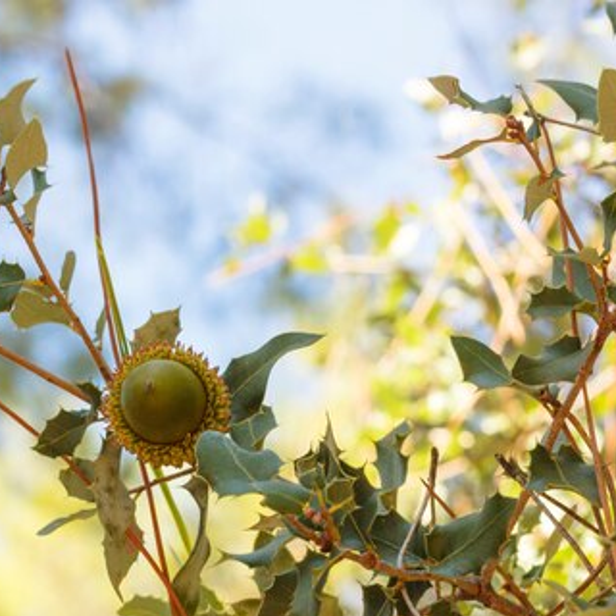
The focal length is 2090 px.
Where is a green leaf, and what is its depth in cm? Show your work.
Position in the image: (114, 513)
Edges: (106, 439), (120, 593)
Span in the image = sqrt((120 - 106)^2 + (593 - 439)^2) = 155 px
Real span: about 2.9 cm
Distance from the camera = focal length * real span / span in the image = 2090 * 2.9 / 155 = 39.1 cm
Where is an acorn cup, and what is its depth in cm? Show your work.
Position in the image: (166, 403)
Edges: (116, 436), (216, 370)
Span in the image = sqrt((216 - 116)^2 + (436 - 370)^2) = 120 px
Real span: about 2.3 cm
Distance from the camera = focal length * real span / span in the image = 2090 * 2.3 / 120 = 40.1 cm
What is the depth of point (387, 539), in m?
0.39
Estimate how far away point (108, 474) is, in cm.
39.6
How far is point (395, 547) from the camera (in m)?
0.39
